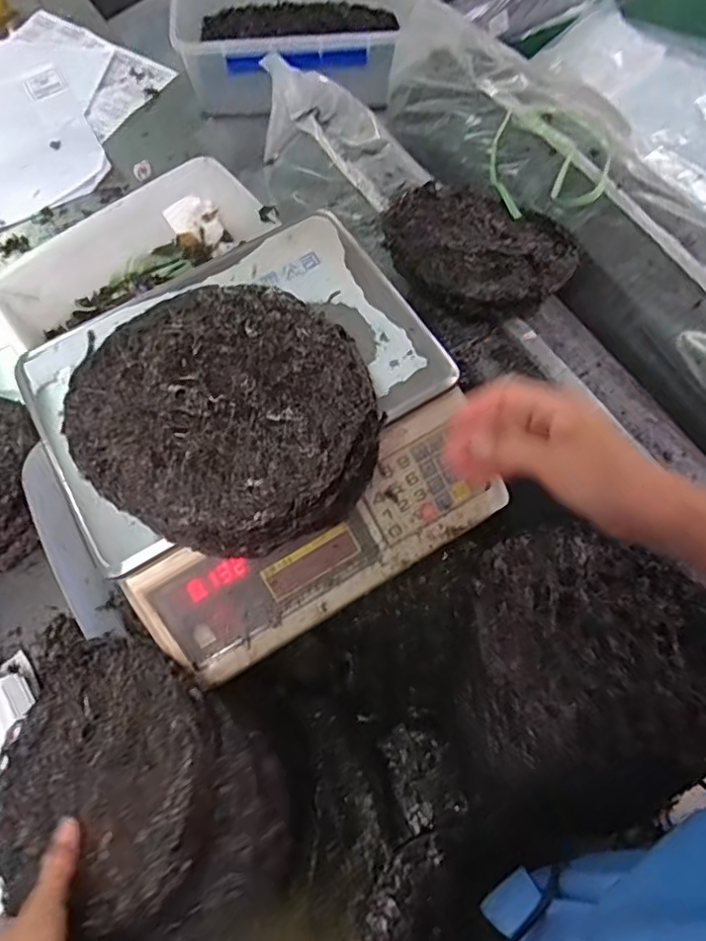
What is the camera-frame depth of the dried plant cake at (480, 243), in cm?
66.3
